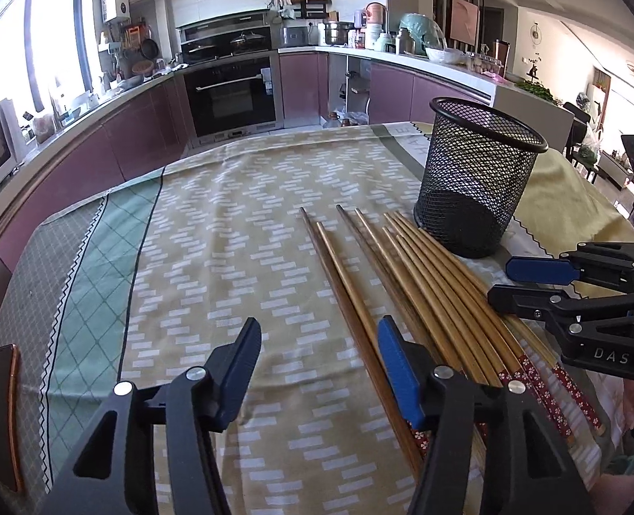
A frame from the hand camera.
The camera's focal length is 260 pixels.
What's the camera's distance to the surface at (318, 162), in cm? Depth: 27.1 cm.
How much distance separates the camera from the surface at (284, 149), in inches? The surface at (284, 149) sits about 11.3 in away.
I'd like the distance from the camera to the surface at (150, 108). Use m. Estimated at 1.184 m.
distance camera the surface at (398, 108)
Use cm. Depth: 99.5 cm.
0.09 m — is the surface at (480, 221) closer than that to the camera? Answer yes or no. no
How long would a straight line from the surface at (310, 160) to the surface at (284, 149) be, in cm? Roughly 3.9 cm.
